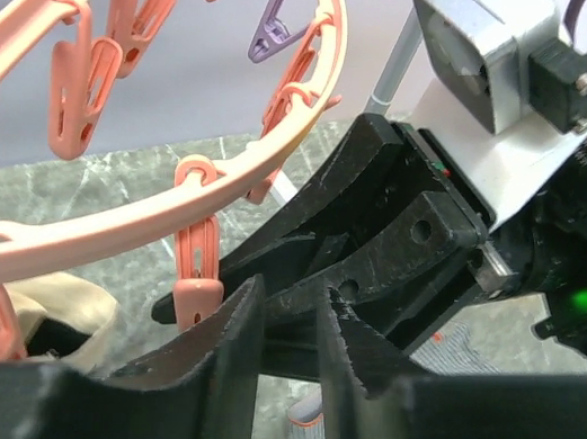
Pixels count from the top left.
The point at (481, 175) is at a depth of 0.151 m.
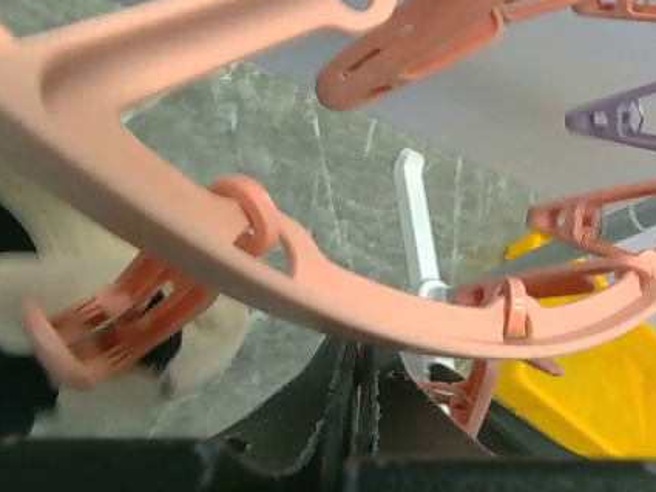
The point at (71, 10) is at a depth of 0.521 m.
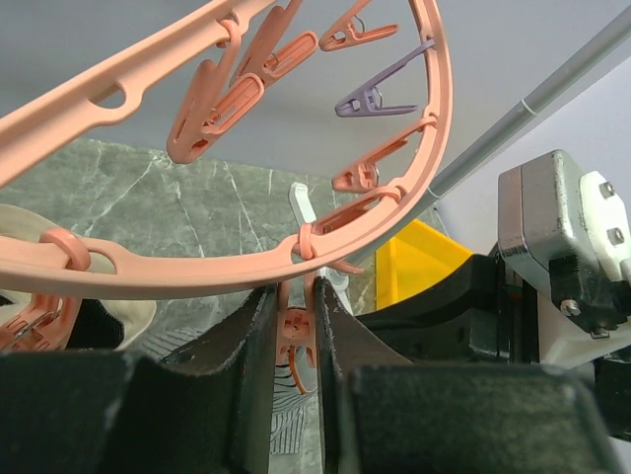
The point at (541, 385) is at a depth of 0.032 m.
